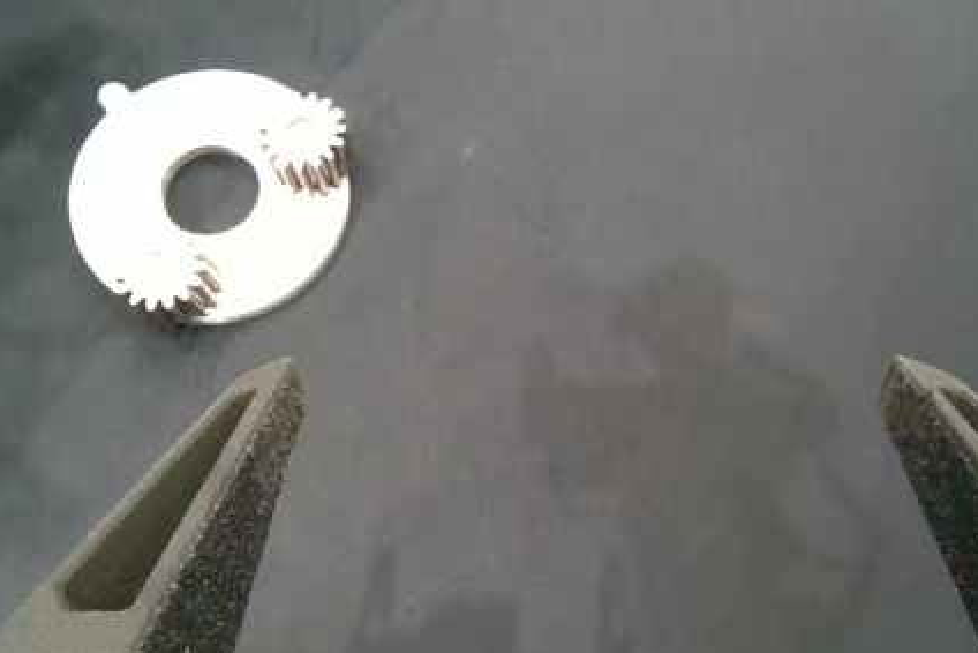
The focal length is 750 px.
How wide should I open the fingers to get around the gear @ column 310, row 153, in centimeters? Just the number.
4.1
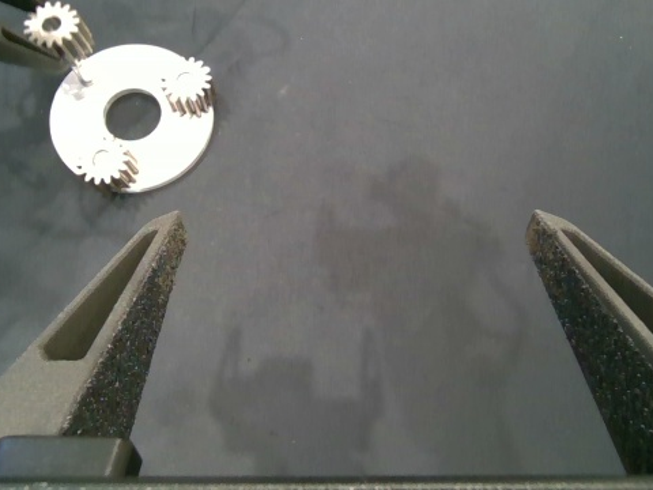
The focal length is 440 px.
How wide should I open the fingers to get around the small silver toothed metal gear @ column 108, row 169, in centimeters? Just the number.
4.3
